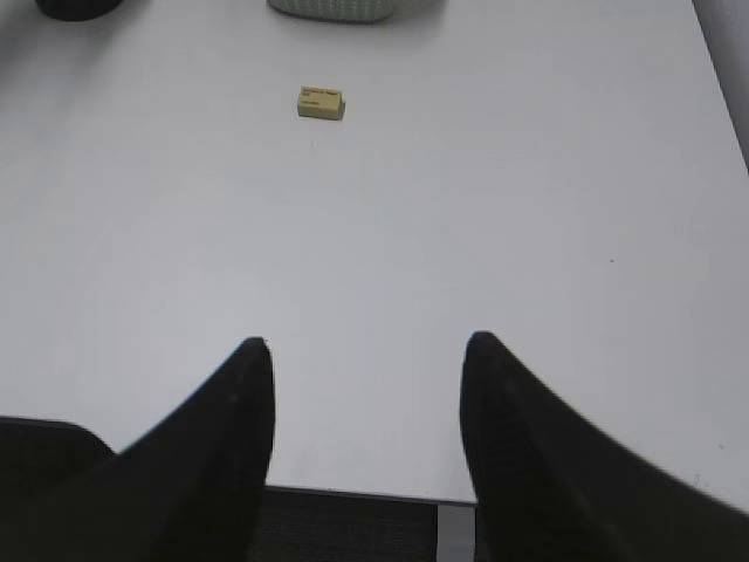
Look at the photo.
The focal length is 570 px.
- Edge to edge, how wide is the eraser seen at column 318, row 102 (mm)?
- 22mm
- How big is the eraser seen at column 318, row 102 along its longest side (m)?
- 0.034m
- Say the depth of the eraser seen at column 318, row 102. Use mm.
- 435mm
